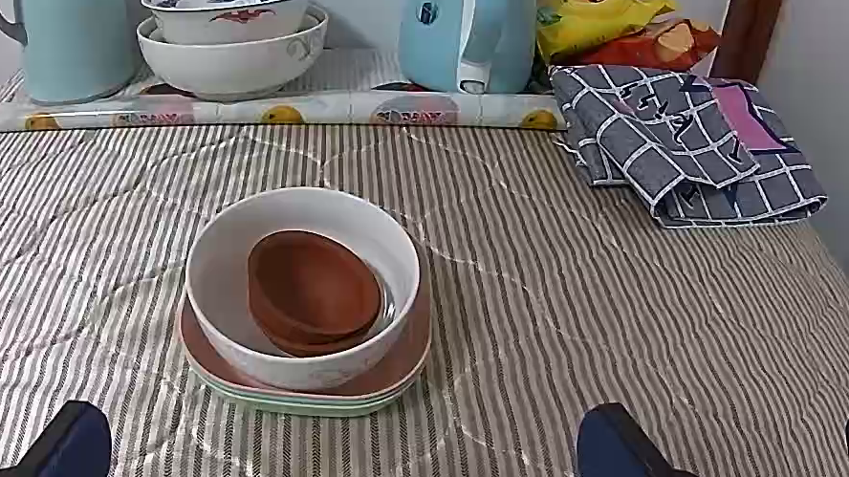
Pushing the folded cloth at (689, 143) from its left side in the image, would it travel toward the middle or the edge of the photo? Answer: The edge.
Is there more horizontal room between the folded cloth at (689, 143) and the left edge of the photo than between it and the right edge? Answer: Yes.
